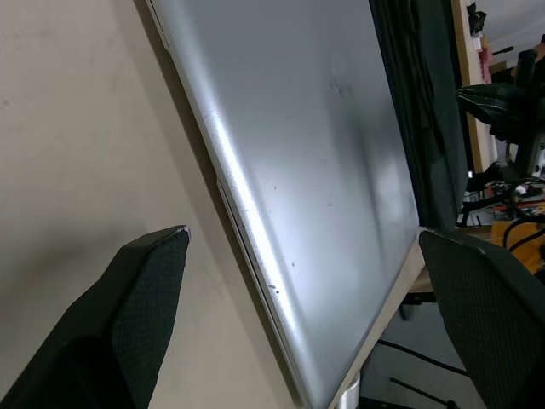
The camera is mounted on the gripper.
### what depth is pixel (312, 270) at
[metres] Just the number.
0.161

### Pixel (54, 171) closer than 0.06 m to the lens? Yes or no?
No.

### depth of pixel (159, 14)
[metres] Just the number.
0.121

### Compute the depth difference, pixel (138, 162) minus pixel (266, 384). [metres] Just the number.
-0.032

